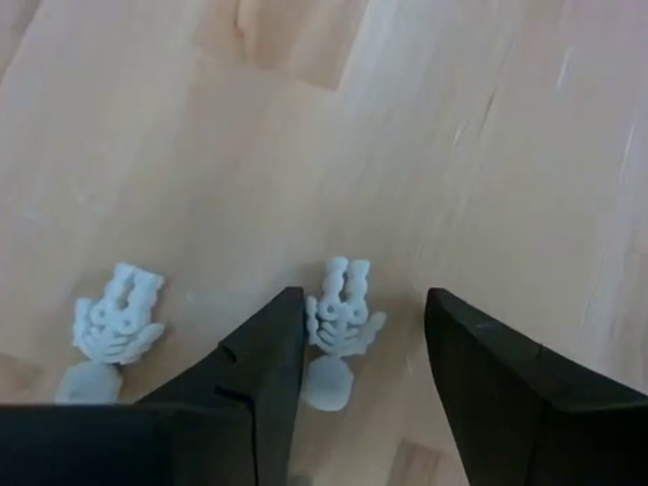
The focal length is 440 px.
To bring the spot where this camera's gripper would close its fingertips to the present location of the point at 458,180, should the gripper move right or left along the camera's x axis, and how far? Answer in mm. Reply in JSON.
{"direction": "right", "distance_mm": 23}

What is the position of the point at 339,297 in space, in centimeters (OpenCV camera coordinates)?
(0.4, 1.3, 10.9)

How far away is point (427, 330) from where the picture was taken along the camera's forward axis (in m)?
0.105

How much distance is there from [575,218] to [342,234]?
6.3 cm

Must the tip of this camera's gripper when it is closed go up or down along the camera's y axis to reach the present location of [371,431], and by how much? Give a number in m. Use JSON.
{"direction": "down", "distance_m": 0.028}

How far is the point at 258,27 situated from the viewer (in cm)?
12.2

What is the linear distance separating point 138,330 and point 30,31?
89 mm

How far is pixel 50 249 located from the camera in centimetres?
11.2

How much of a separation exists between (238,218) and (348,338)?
1.63 inches

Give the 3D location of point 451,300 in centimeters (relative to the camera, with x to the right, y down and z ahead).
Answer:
(2.9, 1.3, 9.8)

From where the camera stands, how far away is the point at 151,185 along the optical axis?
0.377 feet

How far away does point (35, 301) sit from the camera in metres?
0.110

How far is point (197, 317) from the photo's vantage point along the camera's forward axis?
0.361ft

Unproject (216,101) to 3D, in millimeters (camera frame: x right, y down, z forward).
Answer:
(-29, -38, 119)

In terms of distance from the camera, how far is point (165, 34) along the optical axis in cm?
12.2

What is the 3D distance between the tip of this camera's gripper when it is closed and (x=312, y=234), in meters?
0.026

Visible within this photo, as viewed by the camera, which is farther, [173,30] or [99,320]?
[173,30]

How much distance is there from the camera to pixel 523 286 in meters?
0.112

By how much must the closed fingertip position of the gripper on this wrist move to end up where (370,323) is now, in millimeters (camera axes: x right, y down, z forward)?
(-1, 2, 0)

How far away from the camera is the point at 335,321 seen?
4.21 inches

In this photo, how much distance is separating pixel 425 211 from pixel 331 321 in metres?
0.038

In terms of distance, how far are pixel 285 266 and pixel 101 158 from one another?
5.6cm

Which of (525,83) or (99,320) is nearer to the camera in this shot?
(99,320)

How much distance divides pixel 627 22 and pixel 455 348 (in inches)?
4.39
